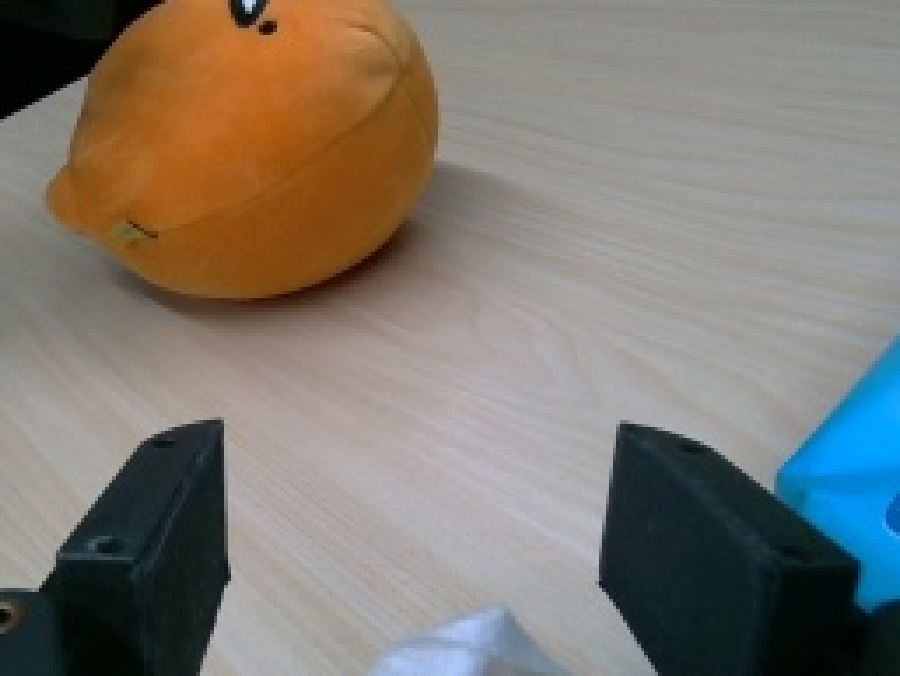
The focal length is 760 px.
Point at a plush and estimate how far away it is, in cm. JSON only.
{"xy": [243, 176], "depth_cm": 24.8}
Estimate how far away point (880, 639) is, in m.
0.064
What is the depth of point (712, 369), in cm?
22.4
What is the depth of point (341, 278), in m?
0.307
